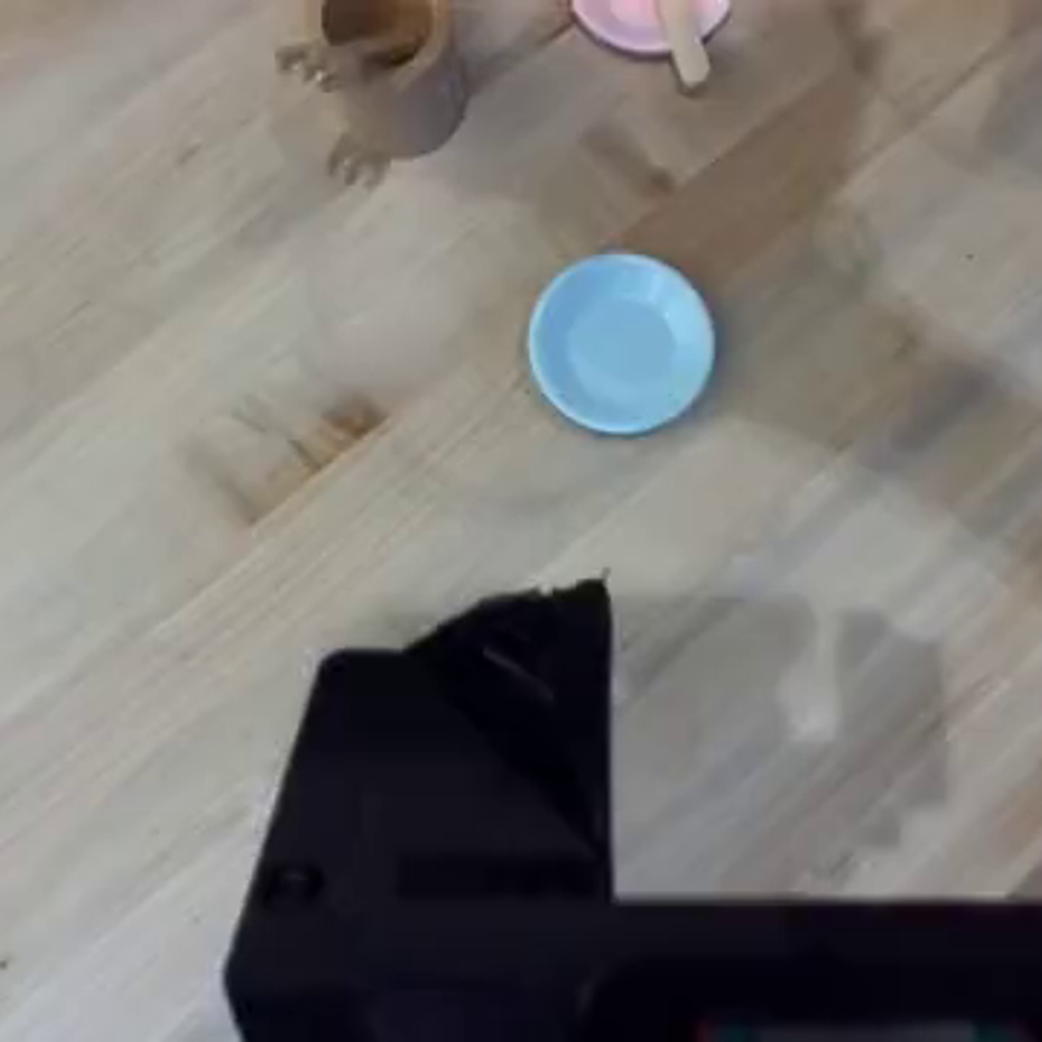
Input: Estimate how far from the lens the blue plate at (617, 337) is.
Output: 17.9 inches.
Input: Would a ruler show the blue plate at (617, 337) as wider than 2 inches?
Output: Yes.
